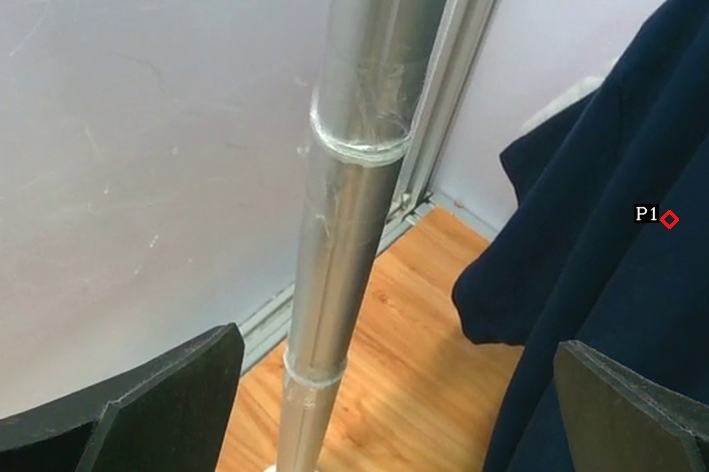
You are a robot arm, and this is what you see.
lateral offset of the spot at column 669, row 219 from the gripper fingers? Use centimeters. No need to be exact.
right by 11
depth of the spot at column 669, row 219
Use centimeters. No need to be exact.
23
